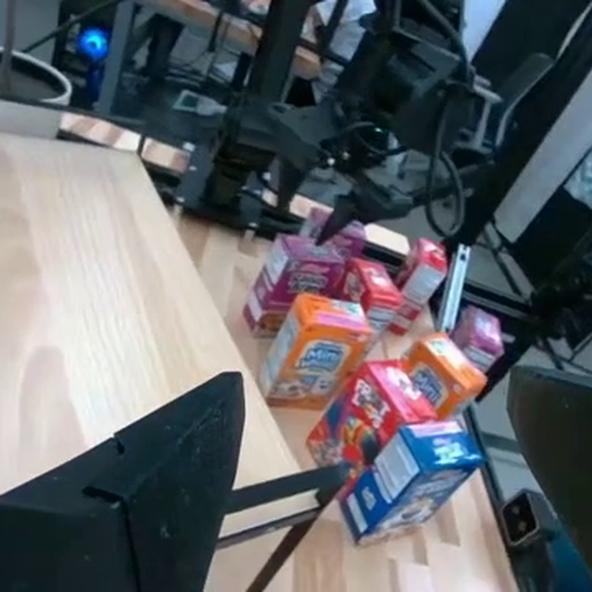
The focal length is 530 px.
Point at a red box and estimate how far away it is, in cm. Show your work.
Location: (377, 403)
Edge pixels: (342, 389), (382, 445)
Size in pixels = sqrt((382 - 342)^2 + (445 - 389)^2) = 69 px
Real size ≈ 6.4 cm
Distance = focal length * real size / size in pixels = 530 * 6.4 / 69 = 49.2 cm
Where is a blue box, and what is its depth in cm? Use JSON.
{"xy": [428, 459], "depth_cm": 42.4}
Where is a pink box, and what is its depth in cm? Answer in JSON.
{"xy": [305, 265], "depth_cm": 59.9}
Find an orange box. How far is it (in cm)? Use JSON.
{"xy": [318, 347], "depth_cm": 51.4}
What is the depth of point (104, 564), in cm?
5.5
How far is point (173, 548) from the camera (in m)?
0.07
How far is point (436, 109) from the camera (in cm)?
45.9
